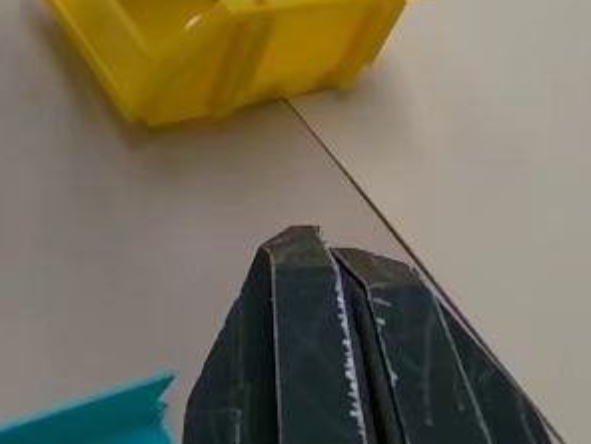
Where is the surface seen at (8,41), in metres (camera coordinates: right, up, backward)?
(-0.140, 0.088, -0.379)

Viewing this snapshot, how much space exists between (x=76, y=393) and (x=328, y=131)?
0.21m

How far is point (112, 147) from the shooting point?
0.36 m

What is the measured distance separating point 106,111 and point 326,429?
33.3cm

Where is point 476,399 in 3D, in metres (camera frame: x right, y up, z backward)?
(0.015, -0.015, -0.066)

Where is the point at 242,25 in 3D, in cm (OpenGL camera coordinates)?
(-2.4, 8.7, -34.9)

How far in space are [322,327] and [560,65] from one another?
562 mm

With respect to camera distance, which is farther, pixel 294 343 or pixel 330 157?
pixel 330 157

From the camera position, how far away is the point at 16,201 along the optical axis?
0.32m

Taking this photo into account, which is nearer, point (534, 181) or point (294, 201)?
point (294, 201)

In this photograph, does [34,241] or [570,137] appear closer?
[34,241]

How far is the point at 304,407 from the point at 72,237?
275 mm

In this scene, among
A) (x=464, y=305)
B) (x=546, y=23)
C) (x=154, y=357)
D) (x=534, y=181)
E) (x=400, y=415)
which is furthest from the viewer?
(x=546, y=23)

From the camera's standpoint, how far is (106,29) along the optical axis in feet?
1.17

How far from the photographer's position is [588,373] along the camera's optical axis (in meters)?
0.39

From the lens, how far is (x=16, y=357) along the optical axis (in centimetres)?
27.8

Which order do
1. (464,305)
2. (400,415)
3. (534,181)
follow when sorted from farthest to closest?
1. (534,181)
2. (464,305)
3. (400,415)

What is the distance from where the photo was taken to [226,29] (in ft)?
1.12

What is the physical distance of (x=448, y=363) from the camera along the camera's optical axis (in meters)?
0.07

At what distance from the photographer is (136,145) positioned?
1.203ft

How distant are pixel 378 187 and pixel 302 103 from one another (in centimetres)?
6.4

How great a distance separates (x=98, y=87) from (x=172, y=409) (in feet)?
0.56

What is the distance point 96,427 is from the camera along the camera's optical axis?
10.46 inches
